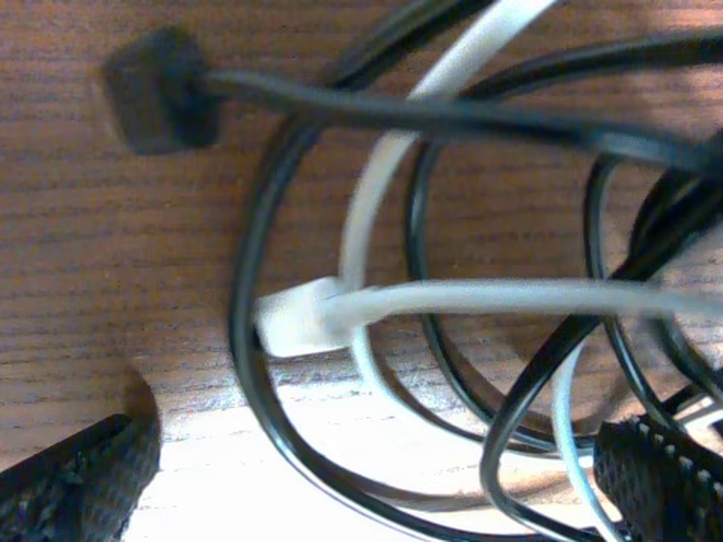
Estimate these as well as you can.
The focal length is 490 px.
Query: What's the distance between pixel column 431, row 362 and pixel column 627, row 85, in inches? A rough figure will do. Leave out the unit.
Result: 3
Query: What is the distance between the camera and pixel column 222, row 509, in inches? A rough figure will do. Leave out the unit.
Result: 4
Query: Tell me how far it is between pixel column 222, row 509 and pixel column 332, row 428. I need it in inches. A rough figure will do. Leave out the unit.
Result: 1
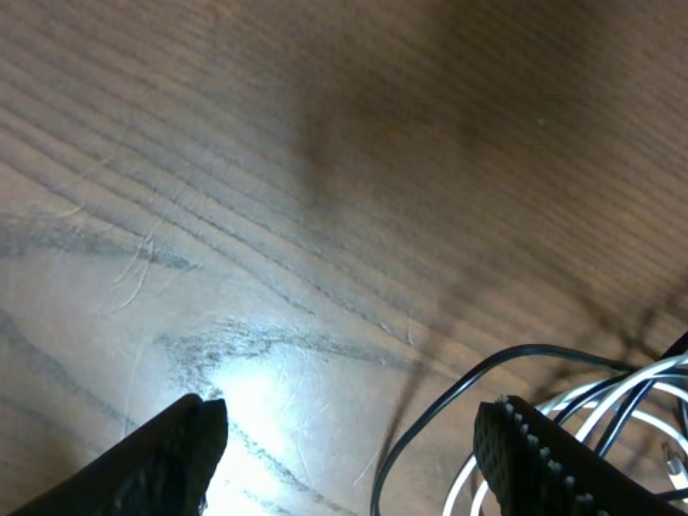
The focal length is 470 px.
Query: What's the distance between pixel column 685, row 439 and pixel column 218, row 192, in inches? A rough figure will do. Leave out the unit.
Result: 8
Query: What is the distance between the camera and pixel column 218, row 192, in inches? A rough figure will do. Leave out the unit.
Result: 6
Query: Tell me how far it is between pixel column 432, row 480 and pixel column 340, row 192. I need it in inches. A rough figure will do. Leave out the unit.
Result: 5
